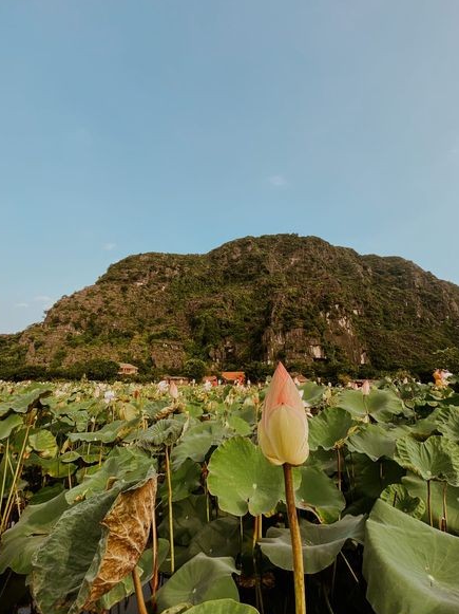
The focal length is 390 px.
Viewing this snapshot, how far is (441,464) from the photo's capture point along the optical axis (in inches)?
46.6

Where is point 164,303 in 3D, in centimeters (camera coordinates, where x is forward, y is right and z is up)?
(7570, -1285, 53)

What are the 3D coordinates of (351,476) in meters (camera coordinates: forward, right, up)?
(1.79, 0.56, -0.78)

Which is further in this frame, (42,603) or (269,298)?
(269,298)

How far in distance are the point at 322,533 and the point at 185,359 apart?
5840cm

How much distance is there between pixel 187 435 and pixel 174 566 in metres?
0.53

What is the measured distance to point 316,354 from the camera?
57930mm

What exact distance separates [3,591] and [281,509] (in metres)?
1.23

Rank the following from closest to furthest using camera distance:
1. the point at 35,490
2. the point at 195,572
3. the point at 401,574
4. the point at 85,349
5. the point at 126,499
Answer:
the point at 126,499
the point at 401,574
the point at 195,572
the point at 35,490
the point at 85,349

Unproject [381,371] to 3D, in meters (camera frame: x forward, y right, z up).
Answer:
(49.00, 19.21, -8.20)

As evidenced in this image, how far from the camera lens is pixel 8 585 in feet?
5.63

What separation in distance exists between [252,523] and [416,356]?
206 ft

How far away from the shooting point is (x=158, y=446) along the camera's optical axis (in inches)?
51.5

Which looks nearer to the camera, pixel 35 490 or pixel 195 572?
pixel 195 572

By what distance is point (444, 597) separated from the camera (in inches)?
25.3

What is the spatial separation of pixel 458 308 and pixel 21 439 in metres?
90.5

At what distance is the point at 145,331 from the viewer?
6556cm

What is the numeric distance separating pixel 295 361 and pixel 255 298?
25.3m

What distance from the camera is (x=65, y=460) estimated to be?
2226 millimetres

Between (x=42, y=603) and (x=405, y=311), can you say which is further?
(x=405, y=311)

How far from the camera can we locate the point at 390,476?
1521 millimetres

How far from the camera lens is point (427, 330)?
218ft

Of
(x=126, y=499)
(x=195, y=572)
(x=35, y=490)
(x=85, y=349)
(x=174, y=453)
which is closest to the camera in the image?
(x=126, y=499)
